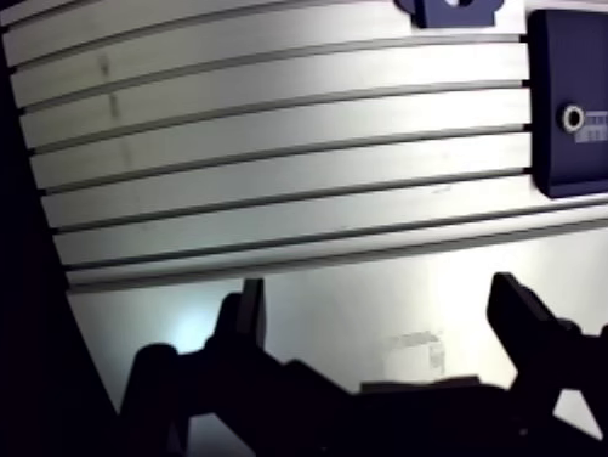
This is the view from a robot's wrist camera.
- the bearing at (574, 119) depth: 45 cm
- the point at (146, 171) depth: 48 cm
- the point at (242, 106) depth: 46 cm
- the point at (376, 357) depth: 56 cm
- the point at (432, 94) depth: 45 cm
